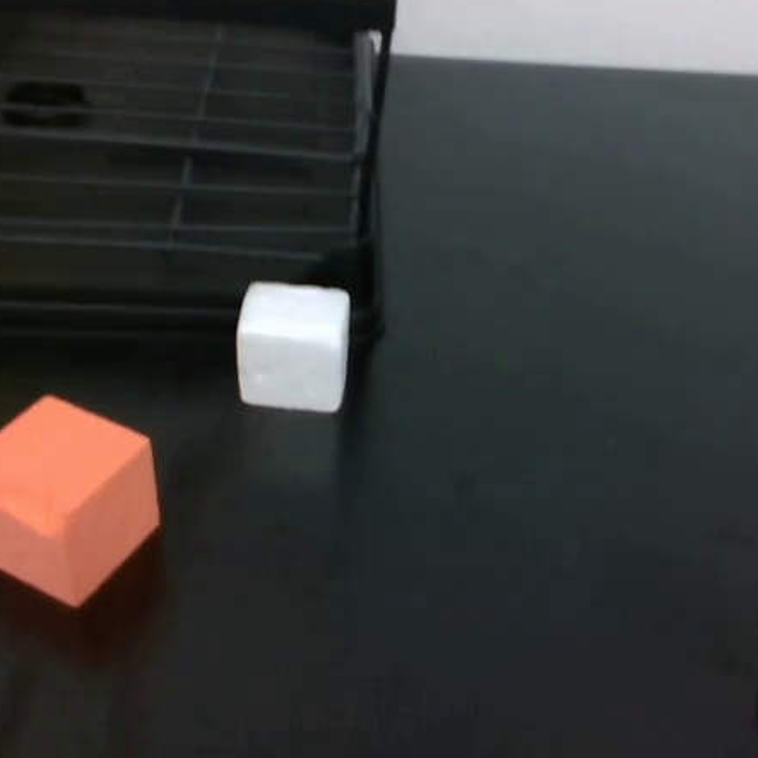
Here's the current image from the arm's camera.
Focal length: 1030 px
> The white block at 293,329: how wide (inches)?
around 1.4 inches
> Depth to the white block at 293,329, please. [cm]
around 34.0 centimeters
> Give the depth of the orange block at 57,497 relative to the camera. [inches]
around 10.7 inches
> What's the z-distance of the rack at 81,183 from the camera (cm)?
around 43.4 centimeters
